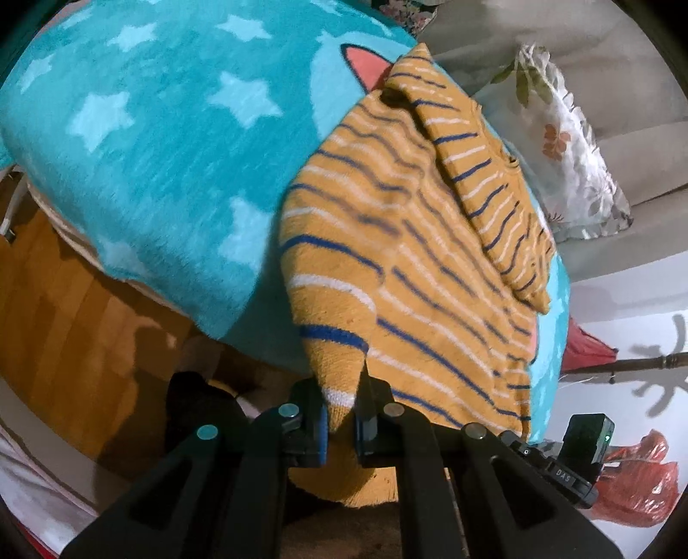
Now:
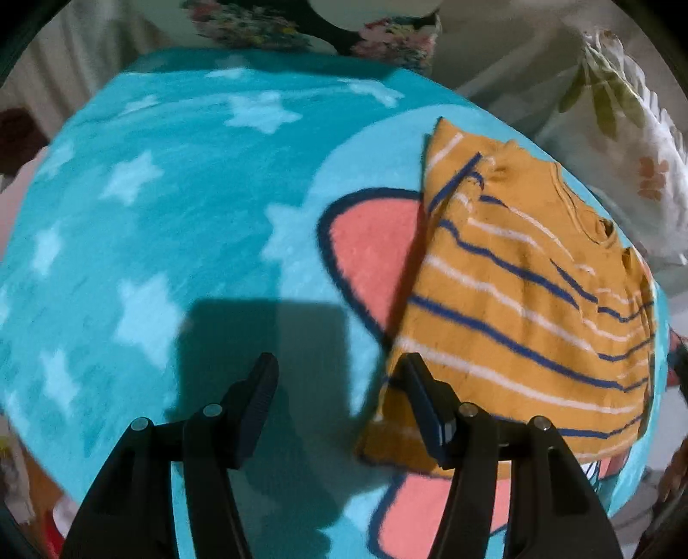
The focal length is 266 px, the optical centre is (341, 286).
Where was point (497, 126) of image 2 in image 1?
[444, 74]
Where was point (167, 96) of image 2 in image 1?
out of view
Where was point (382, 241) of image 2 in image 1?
[372, 66]
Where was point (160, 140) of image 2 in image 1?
out of view
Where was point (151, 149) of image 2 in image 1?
out of view
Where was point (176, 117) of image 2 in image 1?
out of view
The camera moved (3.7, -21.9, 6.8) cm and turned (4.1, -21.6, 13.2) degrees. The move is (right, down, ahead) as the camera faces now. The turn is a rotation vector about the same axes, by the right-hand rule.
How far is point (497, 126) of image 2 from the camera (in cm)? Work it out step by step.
Match in image 1: (444, 74)
Lens distortion: too large to triangulate
Estimated depth ≈ 20.9 cm
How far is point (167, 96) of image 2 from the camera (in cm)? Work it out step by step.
Match in image 1: out of view, so can't triangulate
Estimated depth ≈ 16.2 cm
